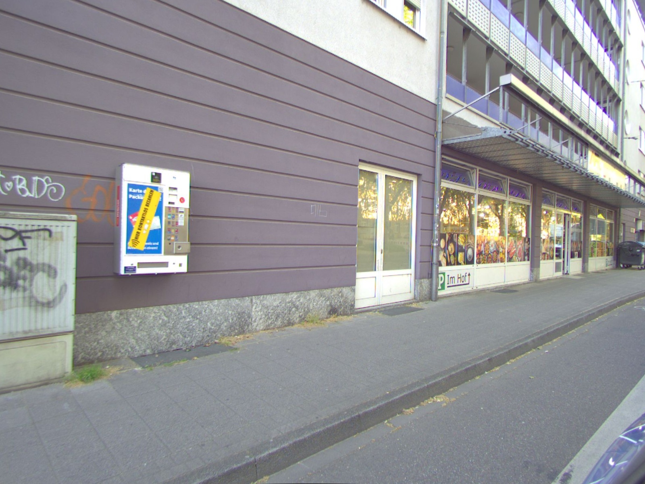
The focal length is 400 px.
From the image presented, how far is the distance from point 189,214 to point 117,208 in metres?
0.78

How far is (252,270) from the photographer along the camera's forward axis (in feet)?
16.8

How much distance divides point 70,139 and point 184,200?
1144 millimetres

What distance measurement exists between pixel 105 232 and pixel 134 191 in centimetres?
51

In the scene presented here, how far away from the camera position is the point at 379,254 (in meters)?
7.21

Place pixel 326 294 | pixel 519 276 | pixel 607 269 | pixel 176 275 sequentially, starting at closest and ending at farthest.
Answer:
pixel 176 275 → pixel 326 294 → pixel 519 276 → pixel 607 269

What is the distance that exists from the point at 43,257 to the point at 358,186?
4.50 meters

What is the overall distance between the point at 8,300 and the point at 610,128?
24429 millimetres

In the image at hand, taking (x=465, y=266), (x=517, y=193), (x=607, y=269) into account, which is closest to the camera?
(x=465, y=266)

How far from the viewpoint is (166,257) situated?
403 cm

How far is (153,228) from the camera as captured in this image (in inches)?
155

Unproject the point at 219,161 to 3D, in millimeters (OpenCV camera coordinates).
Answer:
(-1234, -919, 4724)

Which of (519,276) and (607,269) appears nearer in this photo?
(519,276)

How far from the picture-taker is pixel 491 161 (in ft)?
33.1

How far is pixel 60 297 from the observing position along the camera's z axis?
3334mm

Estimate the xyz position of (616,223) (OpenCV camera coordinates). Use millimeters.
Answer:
(15719, -951, 21841)

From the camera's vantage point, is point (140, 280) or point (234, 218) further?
point (234, 218)

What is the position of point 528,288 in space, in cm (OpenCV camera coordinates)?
(534, 117, 1056)

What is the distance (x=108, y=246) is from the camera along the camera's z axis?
388cm

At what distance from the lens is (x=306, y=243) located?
5.79 m

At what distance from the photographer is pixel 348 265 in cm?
646

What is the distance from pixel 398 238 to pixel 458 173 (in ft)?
12.9
